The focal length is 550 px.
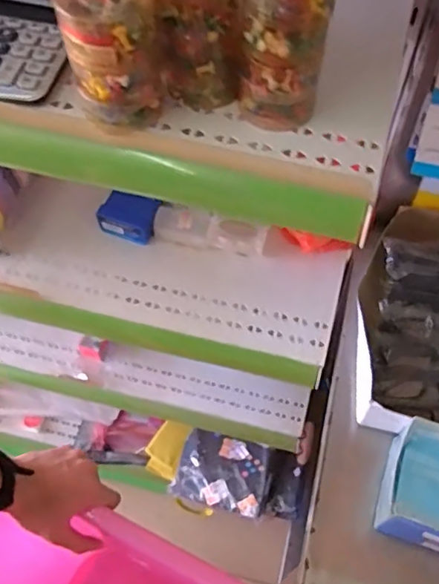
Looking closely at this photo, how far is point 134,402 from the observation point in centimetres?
94.6

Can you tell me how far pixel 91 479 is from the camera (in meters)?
0.559

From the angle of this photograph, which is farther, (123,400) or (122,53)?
(123,400)

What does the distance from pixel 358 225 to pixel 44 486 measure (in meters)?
0.395

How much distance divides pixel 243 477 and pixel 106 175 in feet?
2.564

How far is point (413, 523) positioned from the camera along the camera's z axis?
46.3 cm

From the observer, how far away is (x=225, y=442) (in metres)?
1.103

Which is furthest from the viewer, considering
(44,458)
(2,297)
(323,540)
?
(2,297)

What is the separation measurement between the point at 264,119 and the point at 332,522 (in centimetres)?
38.3

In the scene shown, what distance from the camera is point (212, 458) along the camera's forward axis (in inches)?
43.23

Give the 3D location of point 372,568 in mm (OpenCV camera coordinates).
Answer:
(149, 270, 498)

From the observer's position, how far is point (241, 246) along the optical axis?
2.361 ft

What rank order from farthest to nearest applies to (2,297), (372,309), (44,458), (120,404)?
(120,404) → (2,297) → (372,309) → (44,458)

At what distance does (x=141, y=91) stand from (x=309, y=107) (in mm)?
119

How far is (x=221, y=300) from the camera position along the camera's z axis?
691mm

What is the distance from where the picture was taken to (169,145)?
41.7 centimetres

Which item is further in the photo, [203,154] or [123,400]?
[123,400]

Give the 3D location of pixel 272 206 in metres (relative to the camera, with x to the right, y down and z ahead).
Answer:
(0.040, -0.059, 0.396)

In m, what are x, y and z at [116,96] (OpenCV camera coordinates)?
(-0.068, -0.132, 0.398)

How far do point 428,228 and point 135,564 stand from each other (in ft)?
2.052

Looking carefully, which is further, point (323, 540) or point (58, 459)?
point (58, 459)

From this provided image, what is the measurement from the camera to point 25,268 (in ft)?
2.434

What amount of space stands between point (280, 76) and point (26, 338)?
2.583ft
